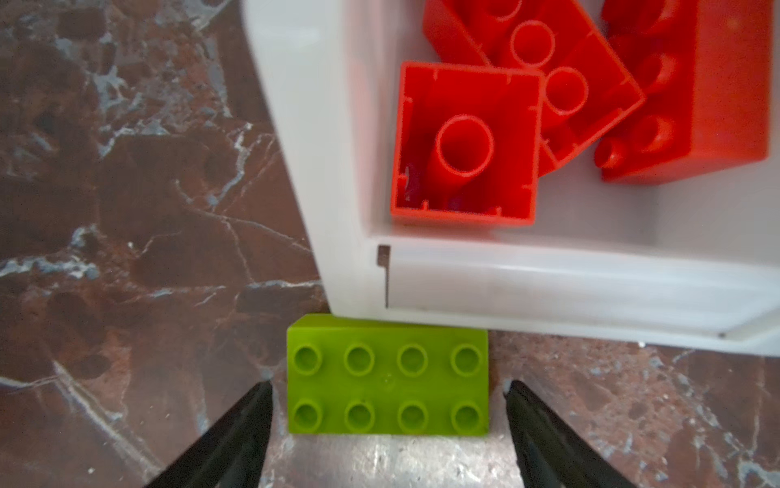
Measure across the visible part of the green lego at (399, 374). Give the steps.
Real size ≈ 6.2 cm
Opposite edges: (287, 373), (488, 375)
Apparent size = sqrt((488 - 287)^2 + (375 - 373)^2) = 201 px
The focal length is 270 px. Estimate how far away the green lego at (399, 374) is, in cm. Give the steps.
Distance = focal length * real size / apparent size = 270 * 6.2 / 201 = 8.3 cm
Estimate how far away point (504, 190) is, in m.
0.066
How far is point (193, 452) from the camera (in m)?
0.065
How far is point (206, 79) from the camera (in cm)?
10.8
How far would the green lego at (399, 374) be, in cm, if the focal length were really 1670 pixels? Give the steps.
Distance = focal length * real size / apparent size = 1670 * 6.2 / 201 = 51.5 cm
